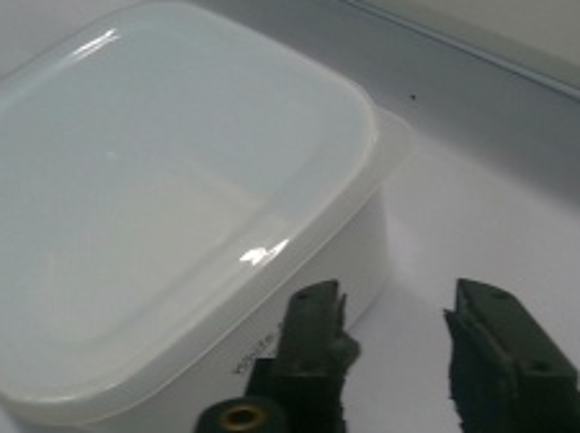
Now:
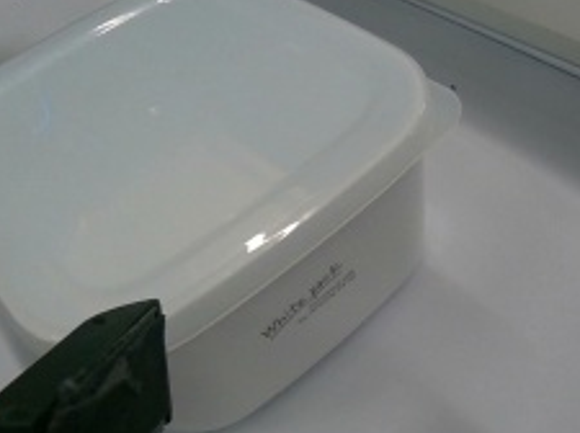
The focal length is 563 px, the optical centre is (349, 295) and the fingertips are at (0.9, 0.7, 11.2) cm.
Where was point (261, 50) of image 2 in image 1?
[218, 85]
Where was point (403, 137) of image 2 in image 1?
[357, 173]
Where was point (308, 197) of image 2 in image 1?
[285, 224]
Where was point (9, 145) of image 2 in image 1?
out of view
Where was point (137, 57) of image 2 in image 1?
[94, 98]
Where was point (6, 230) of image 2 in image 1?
out of view
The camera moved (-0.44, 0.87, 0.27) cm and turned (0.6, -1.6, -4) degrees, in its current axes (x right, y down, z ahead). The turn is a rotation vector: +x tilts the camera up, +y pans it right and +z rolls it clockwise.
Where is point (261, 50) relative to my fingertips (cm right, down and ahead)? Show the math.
Same point in image 1: (218, 85)
Lens distortion: small
With the camera's turn undone = (218, 85) rotated by (-0.6, 1.6, 4) degrees = (250, 85)
Parallax in y = 85 − 50 = 35 px
Pixels from centre = 85 − 295 = -210 px
Depth = (focal length × move down − pixels from centre × move ahead) / parallax = (563 × 0.87 − (-210) × 0.27) / 35 = (489.81 − (-56.7)) / 35 = 546.51 / 35 = 15.6 cm
Right of the camera = (x − centre x) × depth / focal length = (261 − 349) × 15.6 / 563 = -2.4 cm
Down from the camera = (y − centre y) × depth / focal length = (50 − 295) × 15.6 / 563 = -6.8 cm
Offset = (right, down, depth) − fingertips = (-2.4, -6.8, 15.6) − (0.9, 0.7, 11.2) = (-3.3, -7.5, 4.4) cm
Between the fingers? no
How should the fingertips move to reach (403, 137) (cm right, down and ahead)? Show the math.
Same point in image 1: (357, 173)
Lens distortion: small
With the camera's turn undone = (357, 173) rotated by (-0.6, 1.6, 4) degrees = (381, 180)
Parallax in y = 180 − 137 = 43 px
Pixels from centre = 180 − 295 = -115 px
Depth = (focal length × move down − pixels from centre × move ahead) / parallax = (563 × 0.87 − (-115) × 0.27) / 43 = (489.81 − (-31.05)) / 43 = 520.86 / 43 = 12.1 cm
Right of the camera = (x − centre x) × depth / focal length = (403 − 349) × 12.1 / 563 = 1.2 cm
Down from the camera = (y − centre y) × depth / focal length = (137 − 295) × 12.1 / 563 = -3.4 cm
Offset = (right, down, depth) − fingertips = (1.2, -3.4, 12.1) − (0.9, 0.7, 11.2) = (0.3, -4.1, 0.9) cm
Between the fingers? no
